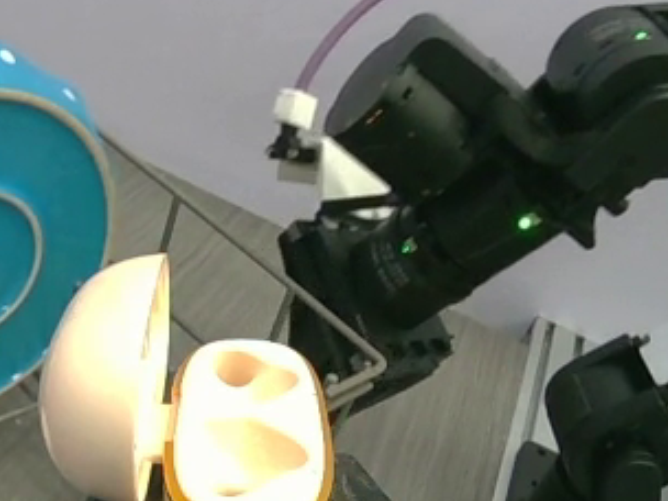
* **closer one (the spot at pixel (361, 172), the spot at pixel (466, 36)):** The spot at pixel (361, 172)
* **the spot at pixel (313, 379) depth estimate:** 134 mm
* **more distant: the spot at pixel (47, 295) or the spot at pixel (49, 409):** The spot at pixel (47, 295)
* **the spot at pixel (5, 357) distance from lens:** 431 mm
